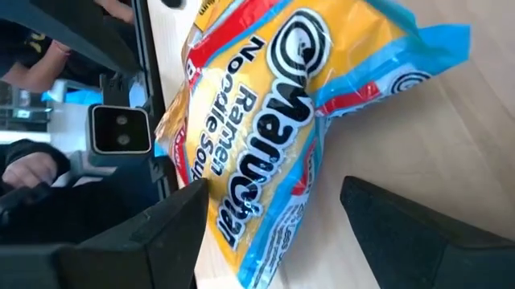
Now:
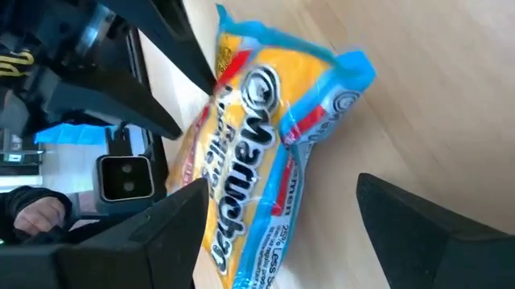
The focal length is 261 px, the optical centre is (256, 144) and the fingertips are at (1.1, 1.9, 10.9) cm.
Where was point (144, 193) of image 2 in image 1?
[140, 148]
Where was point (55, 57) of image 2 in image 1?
out of view
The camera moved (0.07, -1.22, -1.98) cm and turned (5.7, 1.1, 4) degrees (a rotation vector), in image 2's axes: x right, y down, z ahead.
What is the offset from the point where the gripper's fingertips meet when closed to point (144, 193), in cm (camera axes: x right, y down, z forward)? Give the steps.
Match in image 1: (140, 148)
Lens distortion: small
Without the rotation = (140, 148) rotated by (-5.7, -1.1, -4) degrees = (134, 183)
Shift in x = 134 - 144 = -10 px
Pixels from centre = 134 - 256 = -122 px
Depth = (focal length × move right - pixels from centre × move ahead) / shift = (261 × 0.07 - (-122) × (-1.98)) / (-10) = (18.27 - 241.56) / (-10) = -223.29 / (-10) = 22.3 cm
Right of the camera = (x - centre x) × depth / focal length = (144 - 256) × 22.3 / 261 = -9.6 cm
Down from the camera = (y - centre y) × depth / focal length = (193 - 144) × 22.3 / 261 = 4.2 cm
Offset = (right, down, depth) - fingertips = (-9.6, 4.2, 22.3) - (1.1, 1.9, 10.9) = (-10.7, 2.3, 11.4) cm
Between the fingers? no
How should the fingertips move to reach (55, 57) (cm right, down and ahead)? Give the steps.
Match in image 1: out of view, so can't triangulate
Estimated depth ≈ 15.4 cm
Right of the camera ≈ -12.0 cm
Down from the camera ≈ -5.2 cm
Offset = (right, down, depth) - fingertips = (-12.0, -5.2, 15.4) - (1.1, 1.9, 10.9) = (-13.1, -7.1, 4.5) cm
Between the fingers? no
